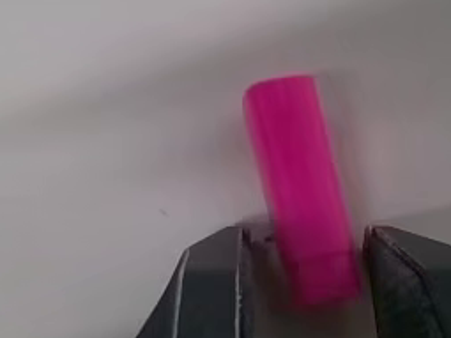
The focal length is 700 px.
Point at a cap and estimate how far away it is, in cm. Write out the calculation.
Location: (294, 176)
Edges: (275, 79), (332, 303)
Apparent size = sqrt((332 - 275)**2 + (303 - 79)**2) = 231 px
Real size ~ 3.0 cm
Depth = focal length * real size / apparent size = 700 * 3.0 / 231 = 9.1 cm
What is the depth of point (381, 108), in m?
0.104
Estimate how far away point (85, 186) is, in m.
0.103
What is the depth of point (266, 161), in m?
0.093
